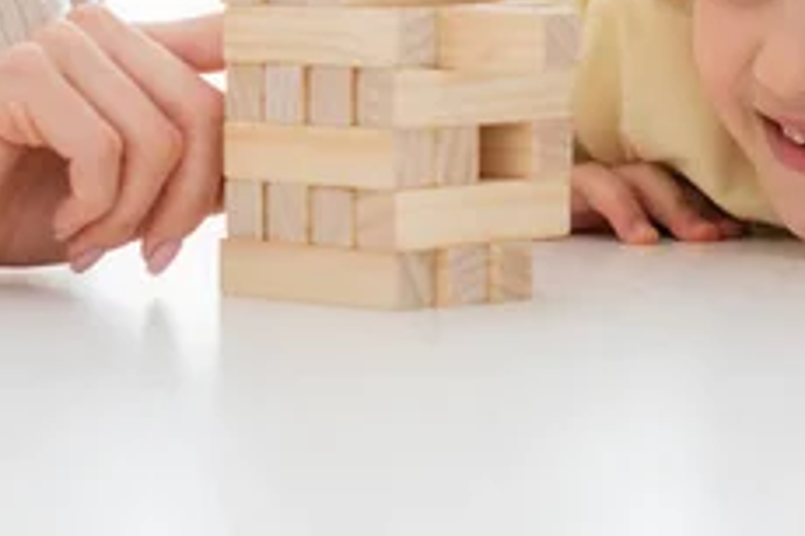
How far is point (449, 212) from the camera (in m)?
1.174
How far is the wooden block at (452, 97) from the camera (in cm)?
116.7
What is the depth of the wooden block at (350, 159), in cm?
117.2
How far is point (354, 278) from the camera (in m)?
1.178
